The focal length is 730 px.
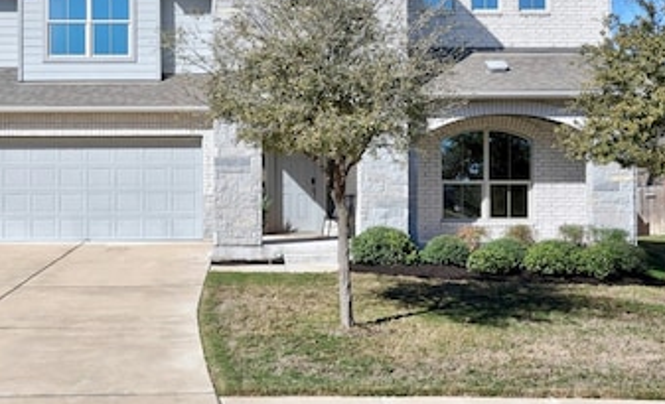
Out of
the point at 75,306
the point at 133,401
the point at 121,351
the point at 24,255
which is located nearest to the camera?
the point at 133,401

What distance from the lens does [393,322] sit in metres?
9.80

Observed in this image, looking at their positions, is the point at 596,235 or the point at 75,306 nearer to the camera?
the point at 75,306

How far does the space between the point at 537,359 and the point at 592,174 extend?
808cm

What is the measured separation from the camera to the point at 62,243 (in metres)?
16.3

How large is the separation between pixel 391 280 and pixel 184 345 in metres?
5.25

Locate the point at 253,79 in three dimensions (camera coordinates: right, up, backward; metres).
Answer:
(-0.93, 1.44, -8.42)

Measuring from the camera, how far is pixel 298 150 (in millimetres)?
8448

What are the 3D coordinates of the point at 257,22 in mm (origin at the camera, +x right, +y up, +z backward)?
(-953, 2271, -9054)

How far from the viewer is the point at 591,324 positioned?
10102 millimetres

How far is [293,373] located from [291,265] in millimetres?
6946

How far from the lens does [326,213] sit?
17473 mm

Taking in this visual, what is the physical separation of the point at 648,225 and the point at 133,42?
58.6 feet

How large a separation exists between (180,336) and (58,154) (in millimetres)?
9207

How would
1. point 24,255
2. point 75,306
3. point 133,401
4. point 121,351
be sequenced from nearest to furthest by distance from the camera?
point 133,401 < point 121,351 < point 75,306 < point 24,255

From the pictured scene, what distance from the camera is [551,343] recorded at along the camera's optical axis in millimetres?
9000

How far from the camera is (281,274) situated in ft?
43.0

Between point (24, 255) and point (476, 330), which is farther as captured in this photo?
point (24, 255)

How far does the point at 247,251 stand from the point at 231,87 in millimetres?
6233

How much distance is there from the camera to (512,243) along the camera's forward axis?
13.9 meters

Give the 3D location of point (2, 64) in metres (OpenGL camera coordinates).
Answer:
(-8.30, 3.47, -17.54)

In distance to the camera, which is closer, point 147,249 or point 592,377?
point 592,377

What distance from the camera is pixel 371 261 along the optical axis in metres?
13.8
